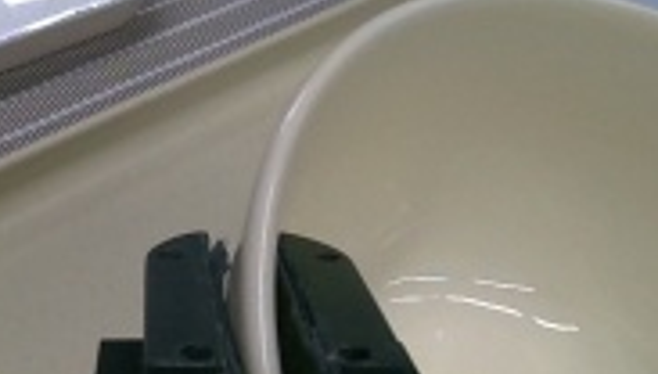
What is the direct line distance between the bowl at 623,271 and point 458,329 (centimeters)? Roughly 3.2cm.
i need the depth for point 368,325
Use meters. Roughly 0.080m.
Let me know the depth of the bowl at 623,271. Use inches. Roughly 6.0in.
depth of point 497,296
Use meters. Roughly 0.163m.
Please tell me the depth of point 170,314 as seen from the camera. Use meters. Roughly 0.081m.
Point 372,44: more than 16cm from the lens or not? No.
